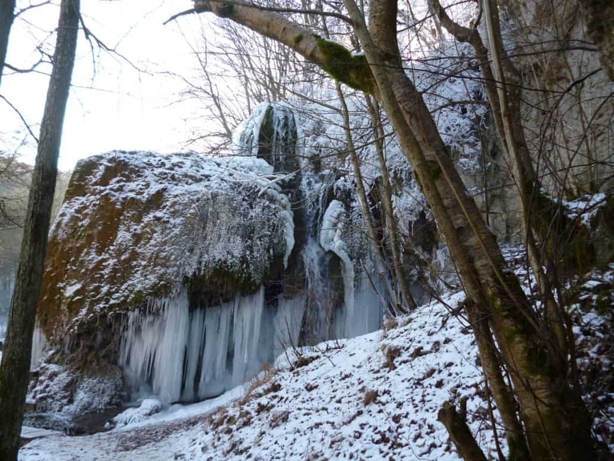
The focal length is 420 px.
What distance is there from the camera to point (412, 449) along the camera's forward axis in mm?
2715

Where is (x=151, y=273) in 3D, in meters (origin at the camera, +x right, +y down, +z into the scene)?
(-2.90, 0.80, 7.75)

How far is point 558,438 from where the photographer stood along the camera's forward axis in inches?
59.2

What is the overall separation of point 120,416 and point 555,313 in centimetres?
709

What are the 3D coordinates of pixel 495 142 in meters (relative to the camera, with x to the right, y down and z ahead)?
(3.40, -1.59, 7.48)

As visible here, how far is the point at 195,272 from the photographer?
26.4 feet

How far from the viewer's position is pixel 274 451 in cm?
364

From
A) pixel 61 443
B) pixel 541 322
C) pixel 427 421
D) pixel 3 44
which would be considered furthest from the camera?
pixel 61 443

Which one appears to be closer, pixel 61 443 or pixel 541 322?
pixel 541 322

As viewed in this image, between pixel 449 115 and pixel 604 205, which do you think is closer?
pixel 604 205

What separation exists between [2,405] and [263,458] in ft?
7.67

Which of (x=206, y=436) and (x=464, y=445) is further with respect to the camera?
(x=206, y=436)

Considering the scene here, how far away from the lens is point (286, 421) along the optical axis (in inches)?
162

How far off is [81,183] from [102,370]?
12.1 feet

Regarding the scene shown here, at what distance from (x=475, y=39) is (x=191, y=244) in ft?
20.3

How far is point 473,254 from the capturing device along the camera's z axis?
1.75m

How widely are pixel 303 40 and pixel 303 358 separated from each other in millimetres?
4381

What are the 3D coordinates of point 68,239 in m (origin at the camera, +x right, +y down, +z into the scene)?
(-4.61, 0.17, 8.02)

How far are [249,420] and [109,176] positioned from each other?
6.11 meters

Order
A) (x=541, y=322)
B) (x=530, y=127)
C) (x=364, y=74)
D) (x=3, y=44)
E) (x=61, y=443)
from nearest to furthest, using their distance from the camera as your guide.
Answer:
(x=541, y=322)
(x=364, y=74)
(x=3, y=44)
(x=61, y=443)
(x=530, y=127)

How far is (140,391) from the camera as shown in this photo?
765cm

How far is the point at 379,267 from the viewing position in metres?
6.70

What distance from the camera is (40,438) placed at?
541 cm
